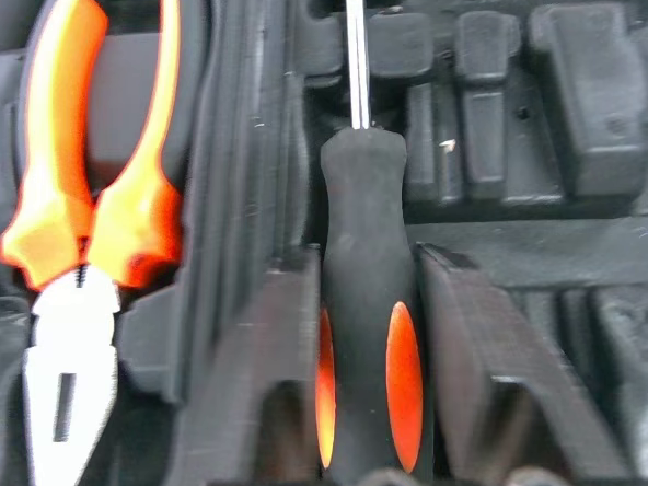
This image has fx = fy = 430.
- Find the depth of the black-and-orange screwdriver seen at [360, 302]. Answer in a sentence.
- From where the picture was taken, the black-and-orange screwdriver seen at [360, 302] is about 8.3 centimetres away.
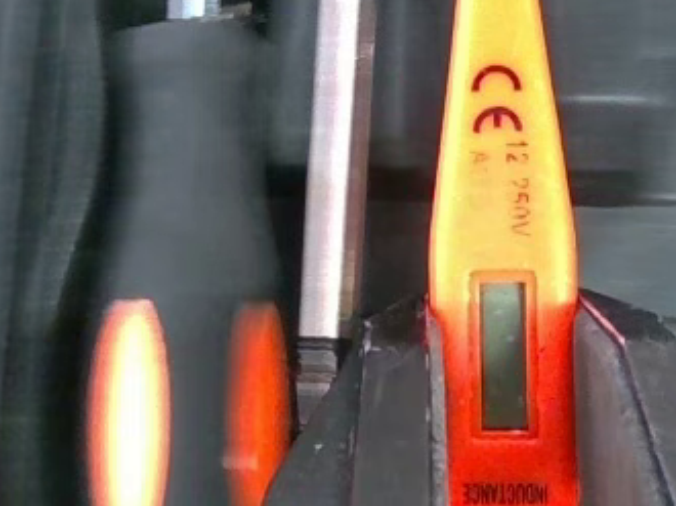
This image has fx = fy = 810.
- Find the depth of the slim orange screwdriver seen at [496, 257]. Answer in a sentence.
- From where the picture was taken, the slim orange screwdriver seen at [496, 257] is about 9.2 centimetres away.
